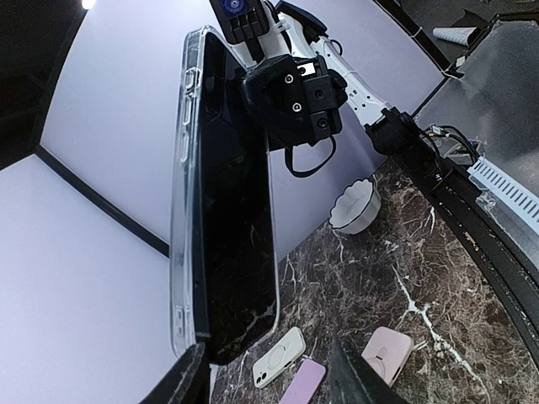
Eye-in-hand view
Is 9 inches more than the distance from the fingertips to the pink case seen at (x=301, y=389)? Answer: Nope.
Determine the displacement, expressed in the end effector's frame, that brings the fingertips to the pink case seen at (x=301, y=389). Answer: Right by 2.5 inches, down by 15.0 inches, forward by 7.7 inches.
